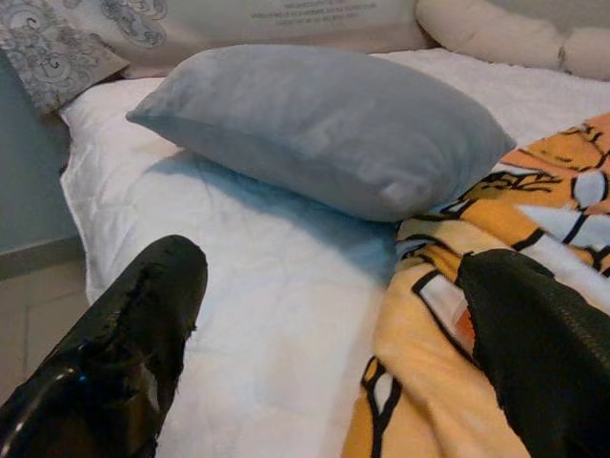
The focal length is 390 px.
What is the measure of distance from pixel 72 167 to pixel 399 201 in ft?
1.918

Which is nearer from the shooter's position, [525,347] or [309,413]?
[525,347]

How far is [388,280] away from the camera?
329 mm

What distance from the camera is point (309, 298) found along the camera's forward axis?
12.51 inches

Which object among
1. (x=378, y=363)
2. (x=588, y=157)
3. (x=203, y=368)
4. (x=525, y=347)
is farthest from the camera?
(x=588, y=157)

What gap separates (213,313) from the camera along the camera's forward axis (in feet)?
1.038

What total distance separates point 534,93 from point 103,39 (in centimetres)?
93.1

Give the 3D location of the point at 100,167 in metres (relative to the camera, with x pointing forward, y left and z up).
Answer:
(0.573, 0.301, 0.082)

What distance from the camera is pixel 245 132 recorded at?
1.274ft

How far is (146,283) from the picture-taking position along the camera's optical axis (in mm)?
72

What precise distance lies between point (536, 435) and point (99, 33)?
1.044m

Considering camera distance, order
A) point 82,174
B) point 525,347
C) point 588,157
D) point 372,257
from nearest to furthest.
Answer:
point 525,347, point 372,257, point 588,157, point 82,174

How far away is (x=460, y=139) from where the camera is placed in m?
0.322

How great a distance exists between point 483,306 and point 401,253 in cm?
24.4

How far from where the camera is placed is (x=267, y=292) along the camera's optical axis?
32.7cm

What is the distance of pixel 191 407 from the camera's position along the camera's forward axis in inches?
10.13

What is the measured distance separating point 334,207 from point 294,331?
0.446ft

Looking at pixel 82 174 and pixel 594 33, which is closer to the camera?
pixel 82 174

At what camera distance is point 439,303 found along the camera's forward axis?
0.258 metres

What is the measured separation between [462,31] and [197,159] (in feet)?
2.968

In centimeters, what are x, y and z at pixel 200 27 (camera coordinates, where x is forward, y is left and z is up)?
(93.2, 24.7, 47.3)

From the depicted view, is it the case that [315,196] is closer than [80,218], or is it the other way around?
[315,196]

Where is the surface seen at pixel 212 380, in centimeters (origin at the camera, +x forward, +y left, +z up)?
(26.9, 6.4, -11.0)
